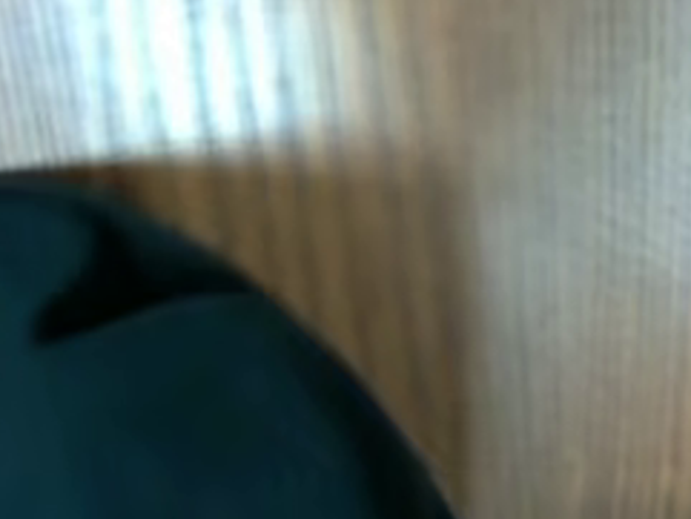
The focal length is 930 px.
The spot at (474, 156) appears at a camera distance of 225mm.
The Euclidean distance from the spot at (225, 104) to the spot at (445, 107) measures 52mm.
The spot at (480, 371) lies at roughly 243mm from the camera.
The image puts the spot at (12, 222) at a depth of 233mm.
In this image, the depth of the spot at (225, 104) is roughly 225mm.
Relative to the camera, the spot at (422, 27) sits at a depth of 216mm.
